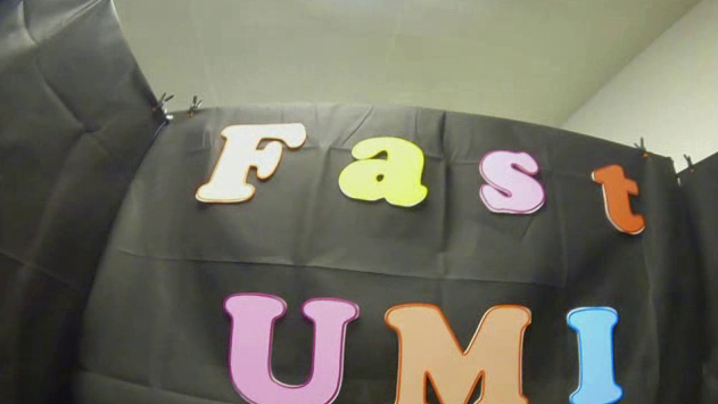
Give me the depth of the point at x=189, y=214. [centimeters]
92.2 centimetres
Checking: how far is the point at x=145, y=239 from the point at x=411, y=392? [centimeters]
81.8 centimetres
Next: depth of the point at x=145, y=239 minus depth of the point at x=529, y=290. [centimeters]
15.0 centimetres
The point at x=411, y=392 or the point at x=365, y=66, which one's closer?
The point at x=411, y=392
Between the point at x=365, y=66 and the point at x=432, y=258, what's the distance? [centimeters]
186.3 centimetres
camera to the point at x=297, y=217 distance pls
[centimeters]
89.2 centimetres
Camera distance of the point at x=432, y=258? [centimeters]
80.3 centimetres
